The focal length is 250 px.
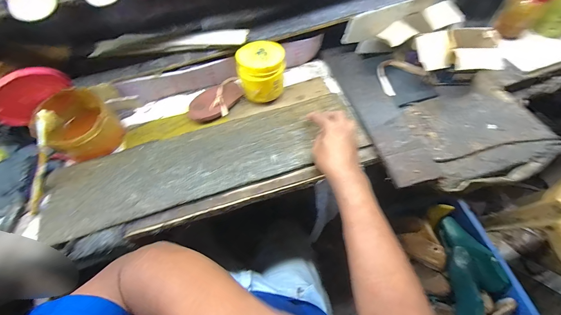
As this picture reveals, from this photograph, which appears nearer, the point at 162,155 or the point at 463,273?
the point at 162,155

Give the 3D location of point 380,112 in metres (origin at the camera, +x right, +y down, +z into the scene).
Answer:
(0.206, -0.092, 0.526)

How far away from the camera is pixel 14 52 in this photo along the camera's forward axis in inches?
20.07

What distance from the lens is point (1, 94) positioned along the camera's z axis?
1.339 feet

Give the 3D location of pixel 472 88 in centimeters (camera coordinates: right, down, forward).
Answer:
(42.4, -15.3, 56.3)

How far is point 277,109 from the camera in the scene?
55.2 cm

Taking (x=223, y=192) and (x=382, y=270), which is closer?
(x=382, y=270)

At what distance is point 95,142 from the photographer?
1.586 feet

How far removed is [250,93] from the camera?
54.2cm

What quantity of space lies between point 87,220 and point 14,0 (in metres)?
0.347

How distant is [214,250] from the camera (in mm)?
835

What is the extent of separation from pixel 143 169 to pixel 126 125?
0.163 metres

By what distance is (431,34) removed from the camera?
52.9cm

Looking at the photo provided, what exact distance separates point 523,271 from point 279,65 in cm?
130.7

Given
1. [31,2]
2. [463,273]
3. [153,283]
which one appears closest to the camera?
[153,283]

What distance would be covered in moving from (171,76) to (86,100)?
18.1 cm

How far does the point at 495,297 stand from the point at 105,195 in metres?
1.146

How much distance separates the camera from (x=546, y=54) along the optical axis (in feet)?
1.969

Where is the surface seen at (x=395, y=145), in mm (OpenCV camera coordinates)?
(220, -24, 488)

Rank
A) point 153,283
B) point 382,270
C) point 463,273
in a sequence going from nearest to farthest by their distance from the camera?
point 153,283
point 382,270
point 463,273

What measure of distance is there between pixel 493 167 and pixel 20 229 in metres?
0.858

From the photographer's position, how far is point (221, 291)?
0.638 ft

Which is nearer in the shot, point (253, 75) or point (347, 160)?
point (347, 160)
